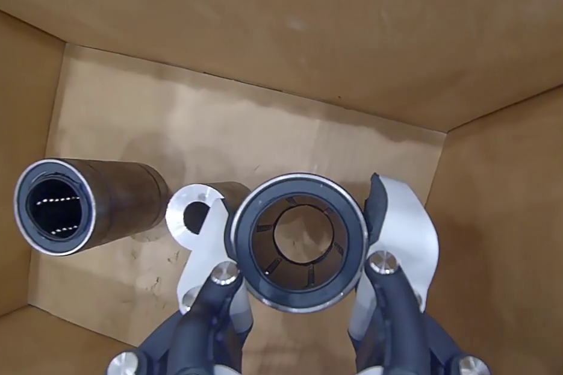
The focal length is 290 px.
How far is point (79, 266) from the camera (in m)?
0.22
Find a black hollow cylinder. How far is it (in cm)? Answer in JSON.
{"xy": [72, 206], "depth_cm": 15.6}
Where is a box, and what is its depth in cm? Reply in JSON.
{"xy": [198, 38], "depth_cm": 13.3}
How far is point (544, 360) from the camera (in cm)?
6.9
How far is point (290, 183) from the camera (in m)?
0.10
